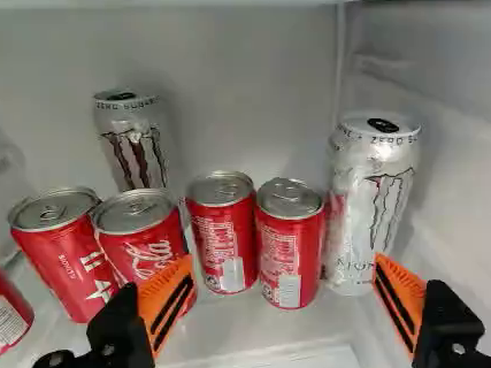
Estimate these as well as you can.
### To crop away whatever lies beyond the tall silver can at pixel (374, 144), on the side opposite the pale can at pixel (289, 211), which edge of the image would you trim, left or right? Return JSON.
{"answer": "right"}

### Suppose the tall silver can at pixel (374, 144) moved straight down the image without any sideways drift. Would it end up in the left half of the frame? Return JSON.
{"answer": "no"}

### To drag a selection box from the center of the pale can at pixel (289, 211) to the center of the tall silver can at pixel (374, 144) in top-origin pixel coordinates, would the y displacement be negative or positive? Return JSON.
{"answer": "negative"}

